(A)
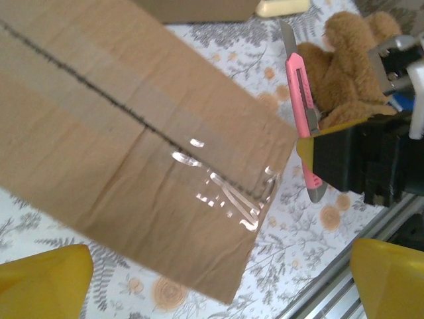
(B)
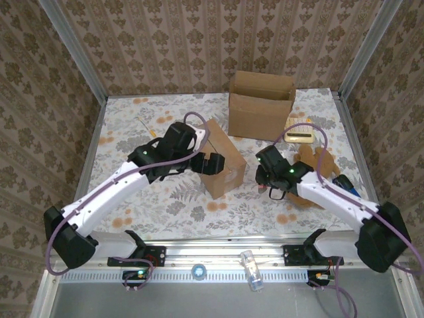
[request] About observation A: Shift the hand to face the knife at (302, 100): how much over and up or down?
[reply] right by 9.0 cm, up by 1.0 cm
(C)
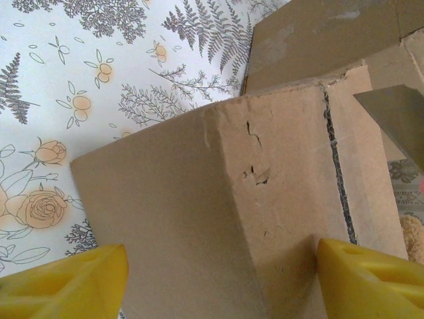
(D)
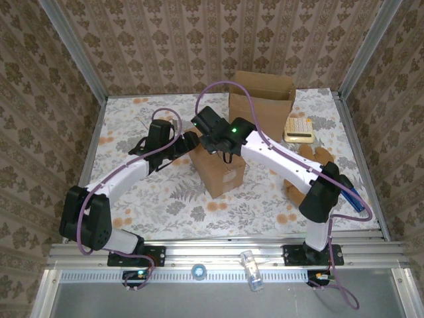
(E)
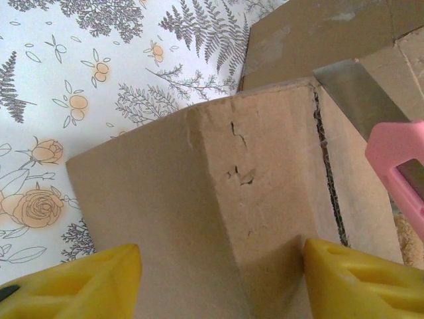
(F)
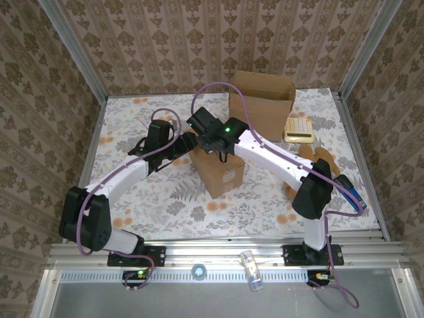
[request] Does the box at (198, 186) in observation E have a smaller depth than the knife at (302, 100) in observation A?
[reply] yes
